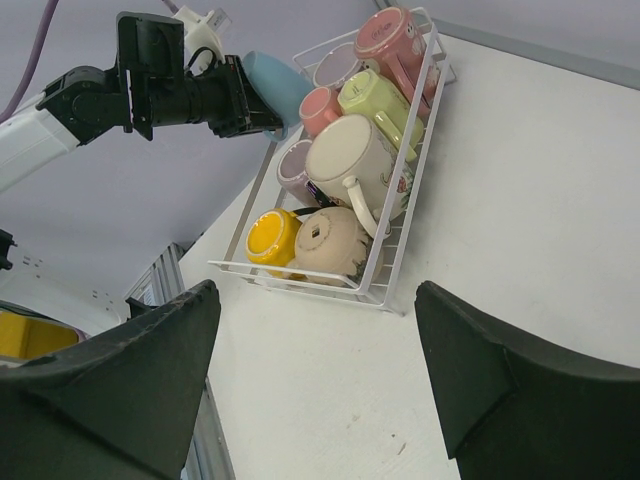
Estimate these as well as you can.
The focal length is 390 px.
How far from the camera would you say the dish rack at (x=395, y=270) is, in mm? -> 470mm
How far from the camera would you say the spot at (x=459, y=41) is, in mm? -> 654mm
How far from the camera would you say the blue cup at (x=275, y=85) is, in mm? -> 556mm
